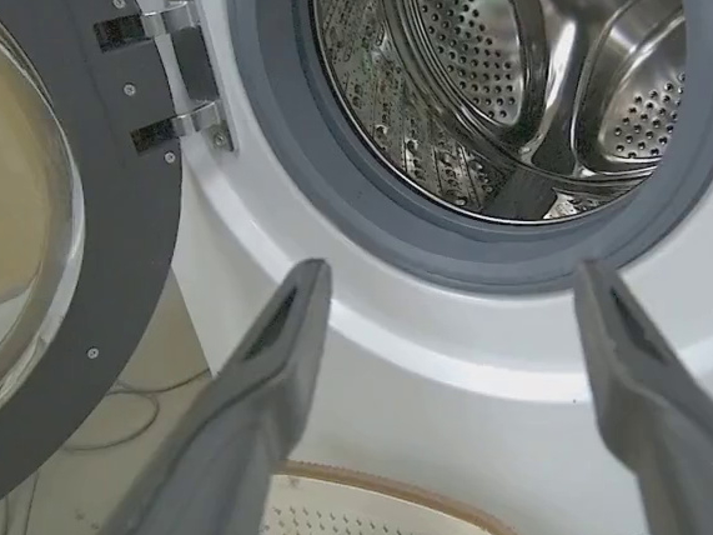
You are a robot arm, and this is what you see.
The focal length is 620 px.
At what distance from the camera does the spot at pixel x=623, y=168 appear?
27.0 in
Please estimate how far the spot at pixel x=428, y=396 lies from the spot at pixel x=515, y=180.
14.2 in
Camera distance of the spot at pixel x=547, y=400?
17.2 in
The spot at pixel x=103, y=321 from the spot at pixel x=393, y=81, distance?
16.4 in
